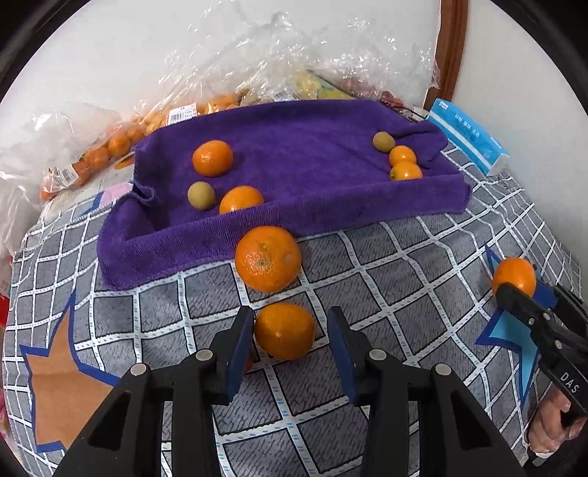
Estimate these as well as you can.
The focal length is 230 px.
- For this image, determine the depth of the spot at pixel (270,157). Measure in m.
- The camera is 0.230 meters from the spot at pixel (270,157).
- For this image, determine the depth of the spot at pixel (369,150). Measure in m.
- The camera is 0.246 meters from the spot at pixel (369,150).
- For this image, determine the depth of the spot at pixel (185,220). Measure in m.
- The camera is 0.177 meters from the spot at pixel (185,220).
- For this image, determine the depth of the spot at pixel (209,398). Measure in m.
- The camera is 0.062 meters from the spot at pixel (209,398).
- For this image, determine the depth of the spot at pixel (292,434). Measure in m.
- The camera is 0.093 meters from the spot at pixel (292,434).
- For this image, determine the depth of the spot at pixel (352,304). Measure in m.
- The camera is 0.144 meters from the spot at pixel (352,304).
